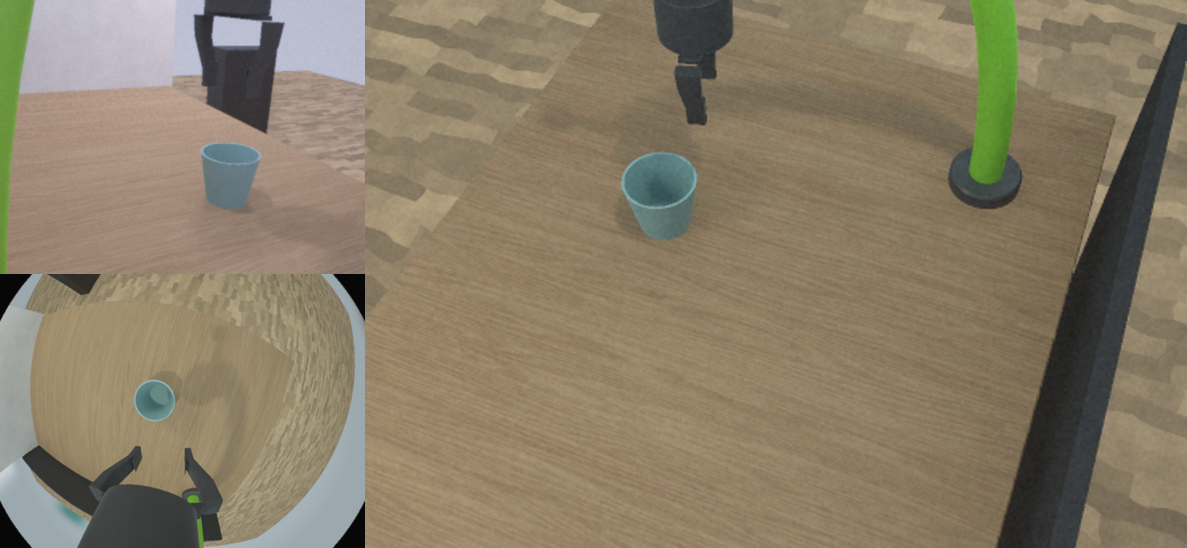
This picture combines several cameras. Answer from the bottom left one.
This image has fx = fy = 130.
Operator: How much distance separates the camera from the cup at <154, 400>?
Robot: 32.8 cm.
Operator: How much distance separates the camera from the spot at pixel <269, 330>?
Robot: 91.7 cm.
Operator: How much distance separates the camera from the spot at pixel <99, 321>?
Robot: 26.4 cm.
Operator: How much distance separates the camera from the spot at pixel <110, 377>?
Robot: 31.3 cm.
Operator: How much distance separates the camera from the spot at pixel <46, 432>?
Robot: 36.6 cm.
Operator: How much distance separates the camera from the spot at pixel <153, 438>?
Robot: 36.2 cm.
